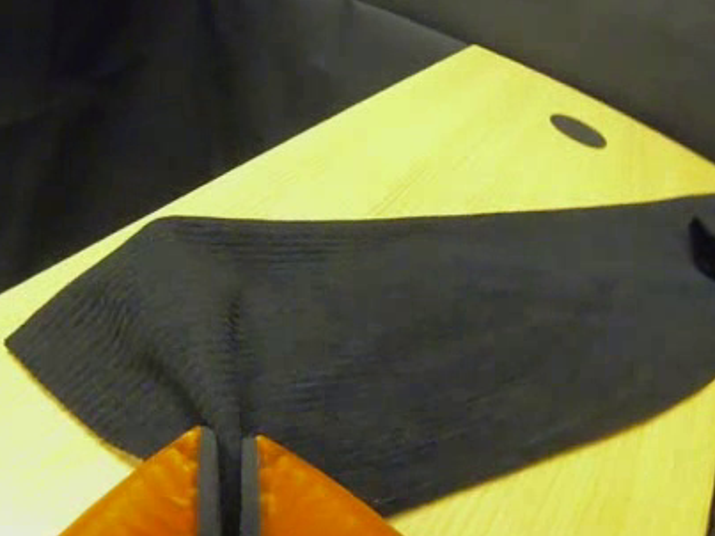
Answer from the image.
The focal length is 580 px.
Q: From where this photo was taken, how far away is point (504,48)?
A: 554 mm.
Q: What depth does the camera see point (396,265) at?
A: 211 mm.
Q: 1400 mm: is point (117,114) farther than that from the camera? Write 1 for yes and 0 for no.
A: 0
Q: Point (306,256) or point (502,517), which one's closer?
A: Point (502,517).
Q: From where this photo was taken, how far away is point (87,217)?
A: 635 mm.
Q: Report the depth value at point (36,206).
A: 545 mm.
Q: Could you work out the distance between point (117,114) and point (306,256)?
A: 514 mm.
